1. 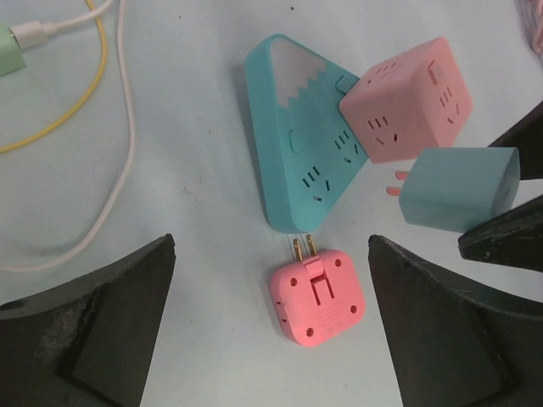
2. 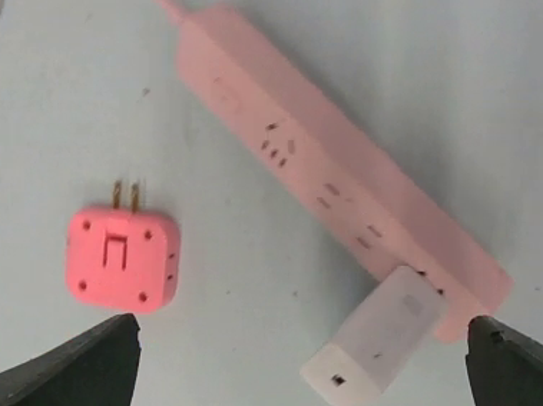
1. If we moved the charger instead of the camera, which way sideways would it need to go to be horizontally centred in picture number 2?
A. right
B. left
B
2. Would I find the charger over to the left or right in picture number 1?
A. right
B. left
A
